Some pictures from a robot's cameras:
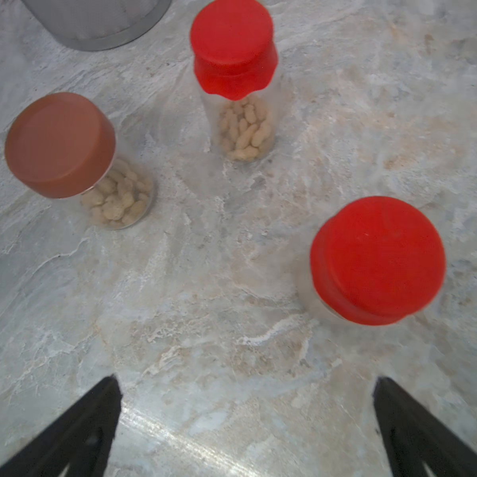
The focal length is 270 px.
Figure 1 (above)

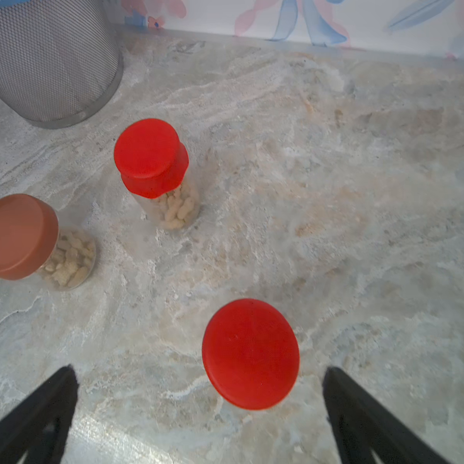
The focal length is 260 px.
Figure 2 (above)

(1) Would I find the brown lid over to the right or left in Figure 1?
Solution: left
